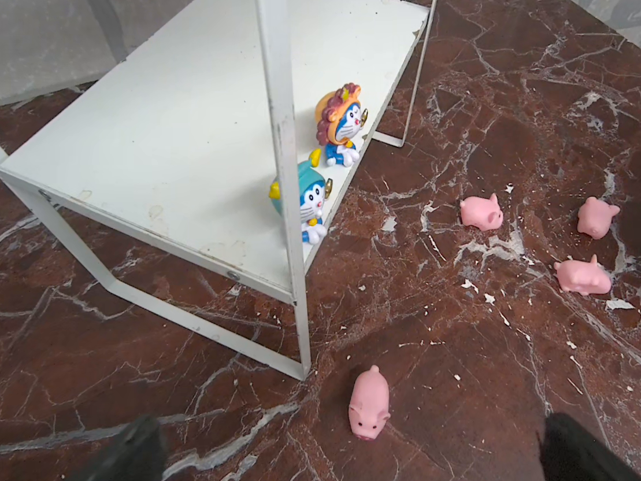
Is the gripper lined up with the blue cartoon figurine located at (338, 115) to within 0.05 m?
Yes.

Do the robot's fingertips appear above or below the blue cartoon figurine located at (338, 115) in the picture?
Below.

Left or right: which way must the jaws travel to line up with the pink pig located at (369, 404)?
Right.

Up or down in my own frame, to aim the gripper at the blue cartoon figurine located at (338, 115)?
Up.

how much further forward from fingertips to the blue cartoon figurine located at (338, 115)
0.160 m.

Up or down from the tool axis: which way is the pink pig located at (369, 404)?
Down.

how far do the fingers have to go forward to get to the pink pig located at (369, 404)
0.149 m.

